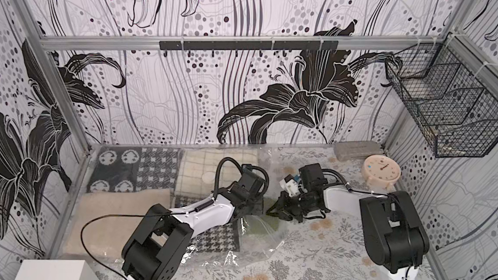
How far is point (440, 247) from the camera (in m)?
0.983
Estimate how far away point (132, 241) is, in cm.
58.0
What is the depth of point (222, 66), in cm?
102.2
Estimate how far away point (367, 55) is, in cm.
99.5
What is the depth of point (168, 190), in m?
1.039
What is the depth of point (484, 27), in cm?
82.4
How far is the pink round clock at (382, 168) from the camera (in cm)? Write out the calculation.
Edge pixels: (364, 168), (401, 168)
Actual size ~ 12.8 cm
Size in the image = 401 - 364 = 37 px
Focal length ~ 320 px
Depth = focal length * actual size / size in the image = 320 * 12.8 / 37 = 110.7 cm
